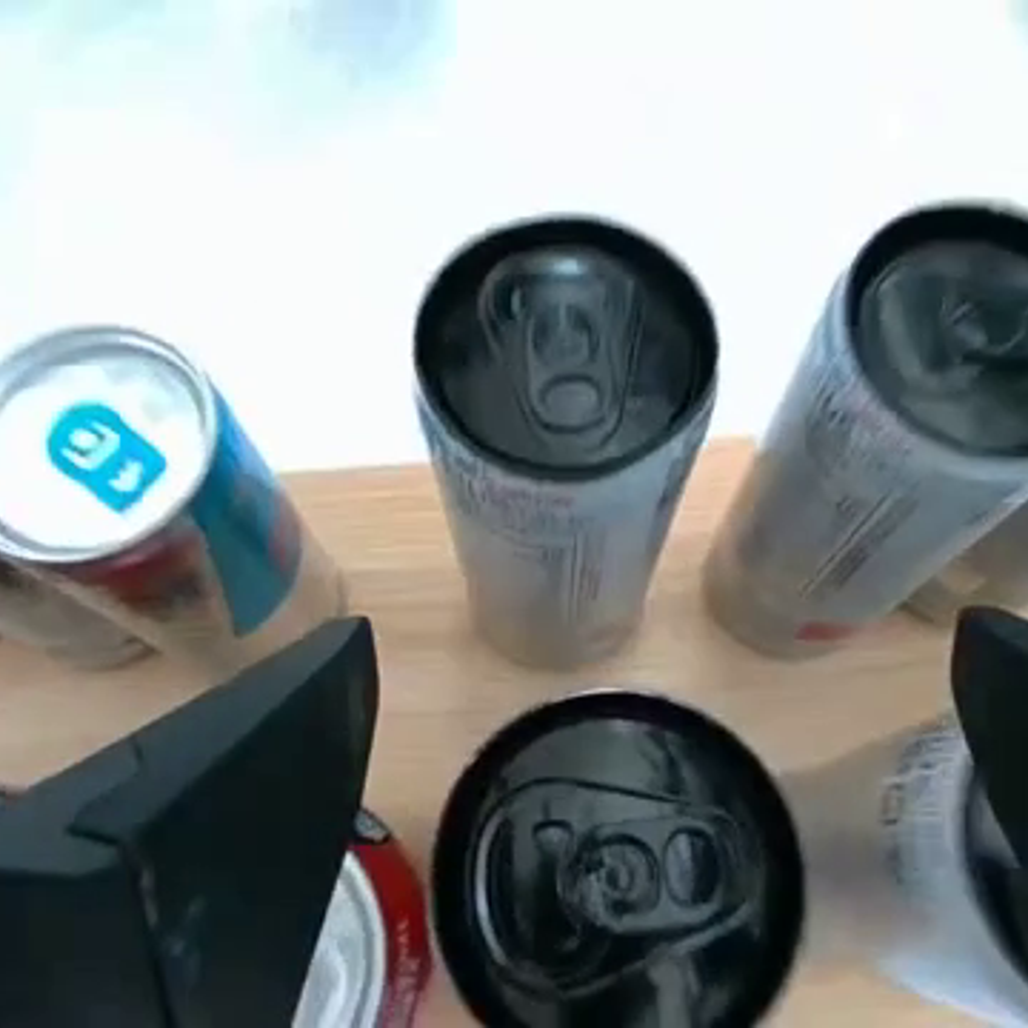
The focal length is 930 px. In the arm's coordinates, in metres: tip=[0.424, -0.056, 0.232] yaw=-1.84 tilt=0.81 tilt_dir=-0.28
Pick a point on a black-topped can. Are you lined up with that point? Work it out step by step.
Black-topped can: at (621, 855)
Spot straight below the gripper: (636, 745)
Gap right in the picture ≈ -0.002 m
Gap up in the picture ≈ -0.017 m
Picture right, in the arm's axes = (cos(yaw), sin(yaw)) = (cos(-1.84), sin(-1.84)) = (-0.266, -0.964)
Picture up, in the arm's axes = (-sin(yaw), cos(yaw)) = (0.964, -0.266)
Move = gap right × picture right + gap up × picture up = -0.002 × (-0.266, -0.964) + (-0.017) × (0.964, -0.266) = (-0.016, 0.006) m
Goal = tip + move = (0.424, -0.056) + (-0.016, 0.006) = (0.408, -0.050) m
Length of the move = √((-0.016)² + 0.006²) = 0.017 m
Lined up (within 0.02 m)? 0.017 < 0.02, so yes
